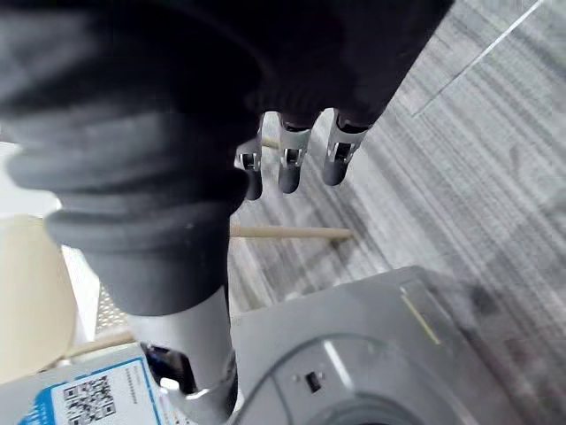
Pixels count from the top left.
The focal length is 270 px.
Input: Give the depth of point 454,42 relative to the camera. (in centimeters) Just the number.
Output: 52.0
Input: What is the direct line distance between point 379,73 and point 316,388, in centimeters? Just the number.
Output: 31.1
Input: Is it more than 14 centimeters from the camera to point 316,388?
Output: Yep.
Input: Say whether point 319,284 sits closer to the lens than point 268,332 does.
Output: Nope.
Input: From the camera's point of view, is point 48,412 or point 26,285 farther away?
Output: point 26,285
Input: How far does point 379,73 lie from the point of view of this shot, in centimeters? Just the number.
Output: 7.4
